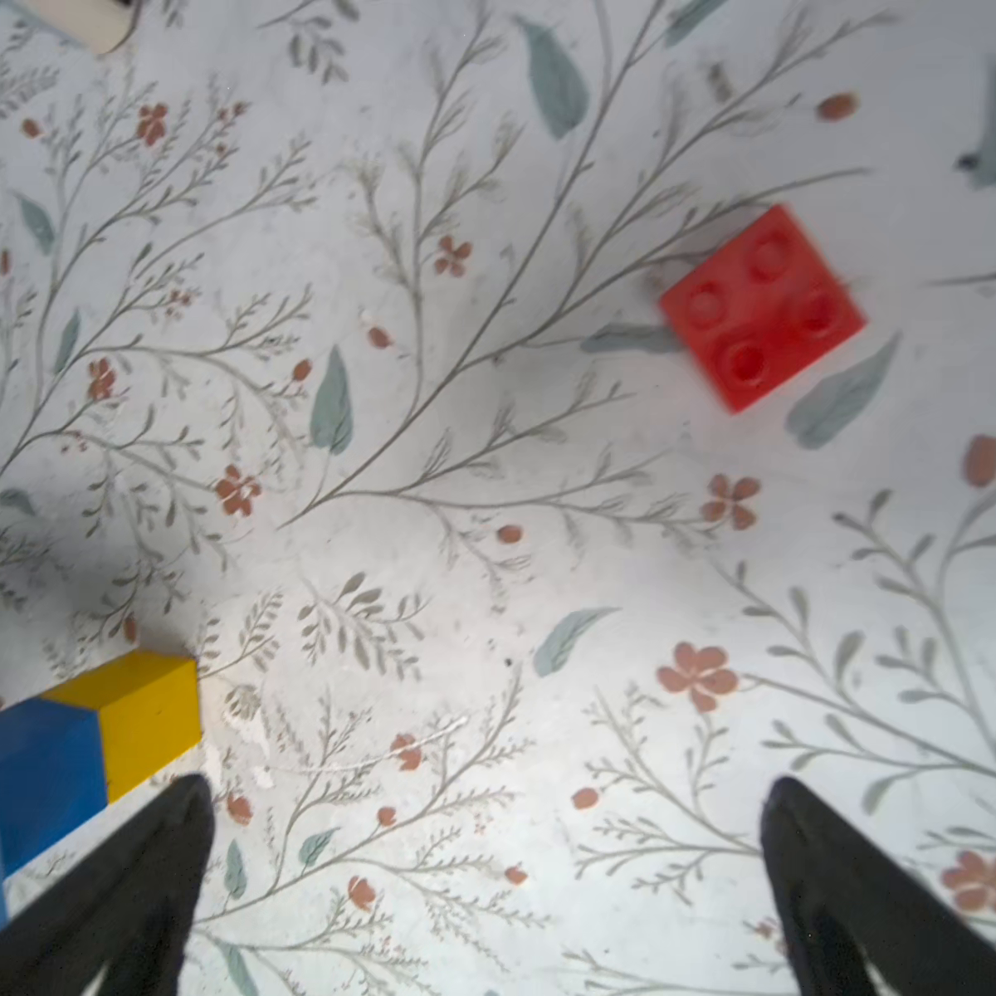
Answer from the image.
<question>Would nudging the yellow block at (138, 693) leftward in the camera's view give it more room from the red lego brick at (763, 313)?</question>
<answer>yes</answer>
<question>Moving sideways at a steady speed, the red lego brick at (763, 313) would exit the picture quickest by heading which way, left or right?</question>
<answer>right</answer>
